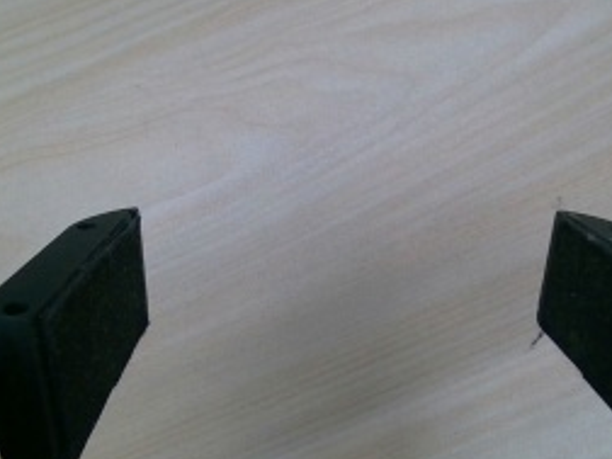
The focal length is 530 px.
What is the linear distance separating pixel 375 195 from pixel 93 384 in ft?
0.37

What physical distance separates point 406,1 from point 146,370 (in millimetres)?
155

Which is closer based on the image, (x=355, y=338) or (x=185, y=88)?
(x=355, y=338)

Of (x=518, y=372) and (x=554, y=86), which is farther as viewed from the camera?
(x=554, y=86)

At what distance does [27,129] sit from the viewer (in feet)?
0.62

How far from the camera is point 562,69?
17.9 centimetres

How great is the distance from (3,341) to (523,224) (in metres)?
0.15

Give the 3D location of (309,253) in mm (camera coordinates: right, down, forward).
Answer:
(1, 8, 170)

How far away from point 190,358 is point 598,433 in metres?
0.12

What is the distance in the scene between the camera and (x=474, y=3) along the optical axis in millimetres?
187

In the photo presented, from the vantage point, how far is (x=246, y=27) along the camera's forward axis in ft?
0.63

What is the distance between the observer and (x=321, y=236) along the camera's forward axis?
171 millimetres

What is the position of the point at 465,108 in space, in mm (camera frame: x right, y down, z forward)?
(54, -41, 178)

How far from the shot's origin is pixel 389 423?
0.510 feet

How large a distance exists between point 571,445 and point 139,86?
18.2 centimetres

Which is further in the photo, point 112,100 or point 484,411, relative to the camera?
point 112,100

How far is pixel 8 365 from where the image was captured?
2.71 inches

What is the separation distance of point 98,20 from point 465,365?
0.18 m

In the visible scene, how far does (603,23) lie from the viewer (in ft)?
0.60

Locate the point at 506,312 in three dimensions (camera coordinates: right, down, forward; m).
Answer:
(0.062, 0.025, 0.161)

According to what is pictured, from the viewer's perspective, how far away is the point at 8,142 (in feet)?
0.61
